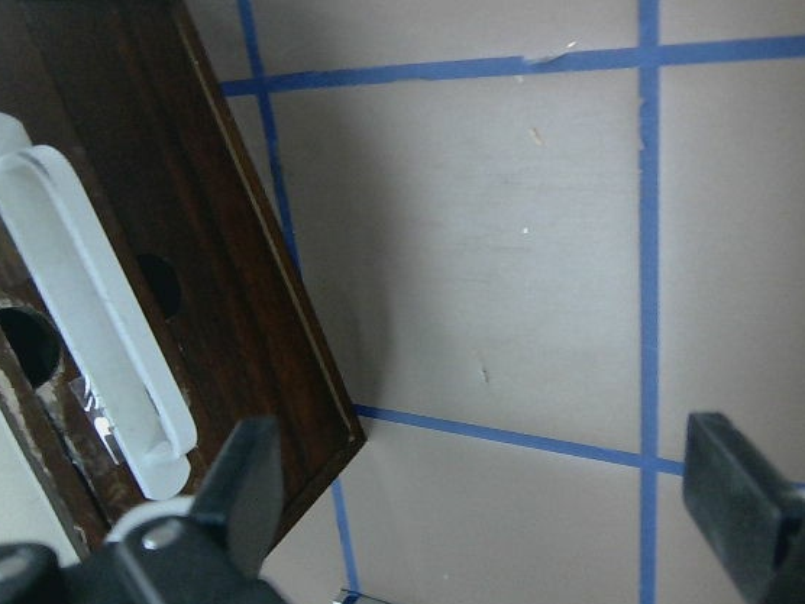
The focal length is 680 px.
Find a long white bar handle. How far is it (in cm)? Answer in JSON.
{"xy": [32, 183], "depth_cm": 30.0}
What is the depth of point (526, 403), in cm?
42.7
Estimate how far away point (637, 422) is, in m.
0.399
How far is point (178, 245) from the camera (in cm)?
38.2
